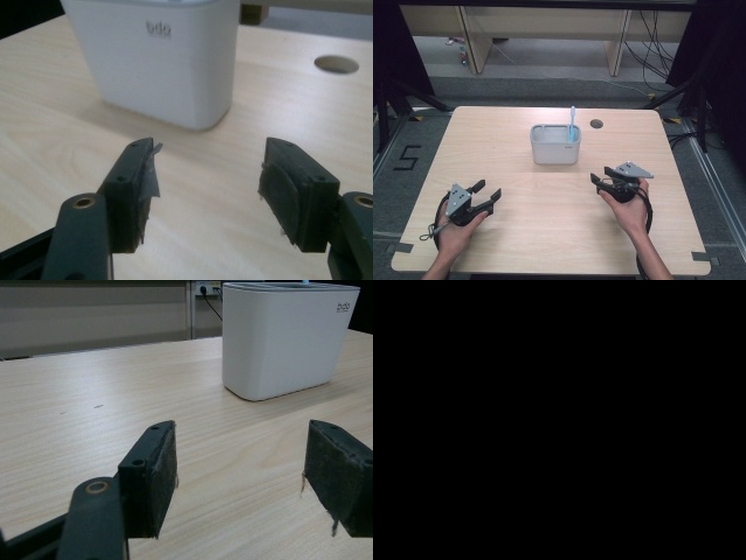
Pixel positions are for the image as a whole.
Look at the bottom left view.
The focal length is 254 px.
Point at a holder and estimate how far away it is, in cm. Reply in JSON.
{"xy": [289, 337], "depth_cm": 25.2}
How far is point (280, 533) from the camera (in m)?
0.147
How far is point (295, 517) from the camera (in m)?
0.157
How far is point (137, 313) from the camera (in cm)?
139.8
